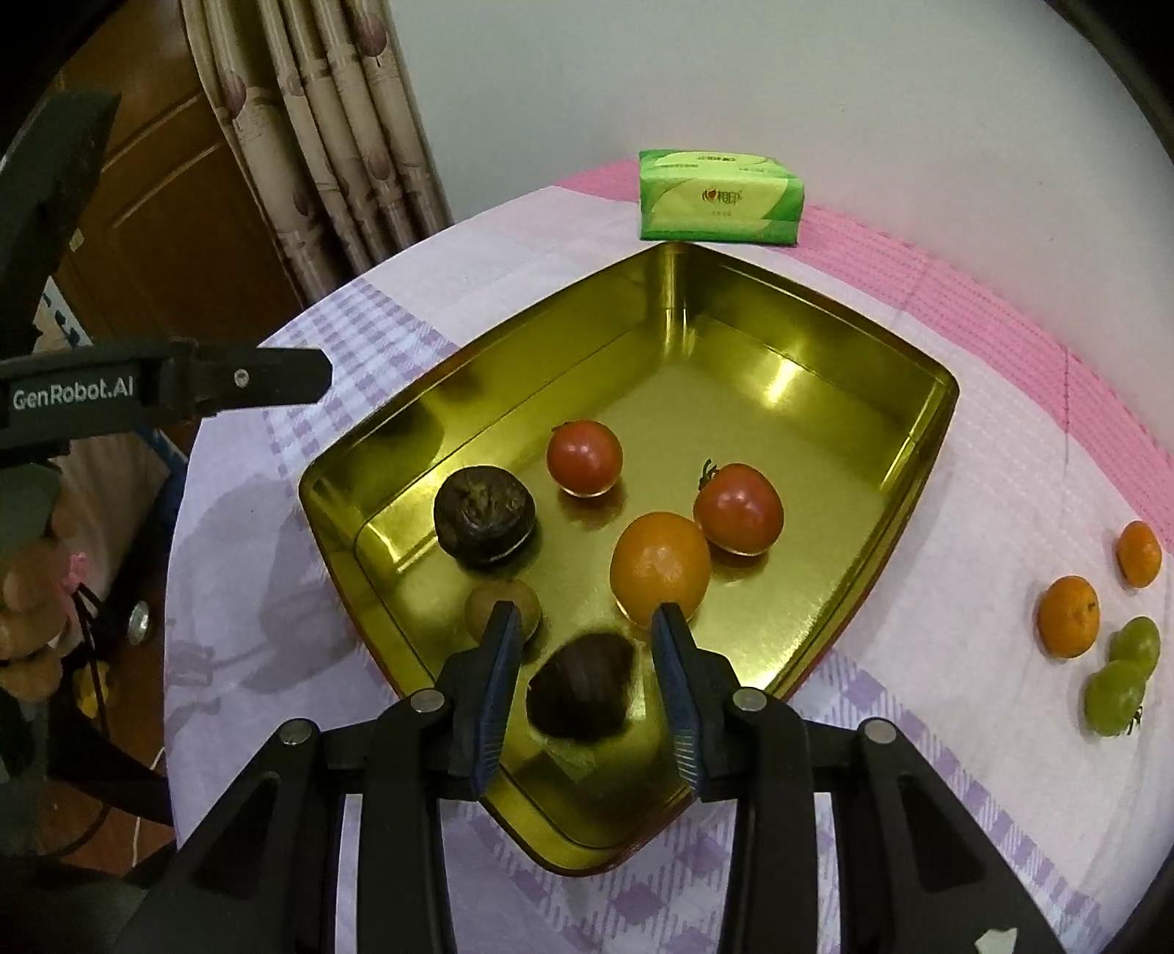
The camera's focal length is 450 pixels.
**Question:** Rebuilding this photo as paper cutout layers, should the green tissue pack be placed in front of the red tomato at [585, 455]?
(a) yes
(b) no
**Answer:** (b)

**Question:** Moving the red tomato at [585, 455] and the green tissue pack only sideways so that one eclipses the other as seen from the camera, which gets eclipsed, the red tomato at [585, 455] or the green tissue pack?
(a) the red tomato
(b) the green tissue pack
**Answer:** (b)

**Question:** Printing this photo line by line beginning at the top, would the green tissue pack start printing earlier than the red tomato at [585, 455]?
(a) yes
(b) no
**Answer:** (a)

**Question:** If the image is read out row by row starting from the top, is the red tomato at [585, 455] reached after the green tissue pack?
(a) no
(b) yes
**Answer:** (b)

